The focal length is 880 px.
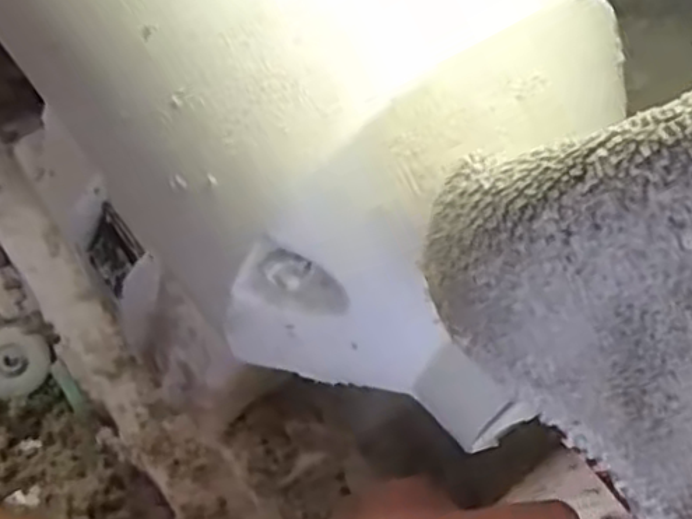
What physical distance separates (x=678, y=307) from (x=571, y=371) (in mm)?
29

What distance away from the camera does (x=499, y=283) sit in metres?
0.134

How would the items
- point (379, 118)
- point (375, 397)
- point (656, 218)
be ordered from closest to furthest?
point (656, 218)
point (379, 118)
point (375, 397)

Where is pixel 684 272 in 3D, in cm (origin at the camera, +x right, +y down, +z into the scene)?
(4.3, 0.2, 11.2)

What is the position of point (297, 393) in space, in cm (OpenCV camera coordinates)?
(-1.7, 4.7, 30.5)

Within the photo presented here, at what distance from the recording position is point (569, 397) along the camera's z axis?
0.147 metres

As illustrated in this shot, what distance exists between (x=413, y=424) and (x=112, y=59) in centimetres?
16.7

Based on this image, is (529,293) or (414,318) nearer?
(529,293)

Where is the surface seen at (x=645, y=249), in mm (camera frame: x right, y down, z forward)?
(38, -1, 113)

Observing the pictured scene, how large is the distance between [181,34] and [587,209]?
0.369 feet

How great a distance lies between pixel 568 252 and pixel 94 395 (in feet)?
0.860

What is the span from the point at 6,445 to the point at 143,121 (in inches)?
9.31

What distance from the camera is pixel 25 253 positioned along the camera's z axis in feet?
1.195

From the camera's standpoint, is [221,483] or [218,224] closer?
[218,224]

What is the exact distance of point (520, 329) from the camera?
0.138 metres

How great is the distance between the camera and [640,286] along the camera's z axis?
0.119 m

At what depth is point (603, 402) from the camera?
14.4 centimetres

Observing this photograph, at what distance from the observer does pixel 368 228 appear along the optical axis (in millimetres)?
180

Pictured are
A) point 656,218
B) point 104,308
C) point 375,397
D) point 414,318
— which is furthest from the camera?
point 104,308

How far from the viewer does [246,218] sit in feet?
0.599

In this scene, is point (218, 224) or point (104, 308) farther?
point (104, 308)

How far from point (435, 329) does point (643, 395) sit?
0.062m

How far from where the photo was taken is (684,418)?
132 mm
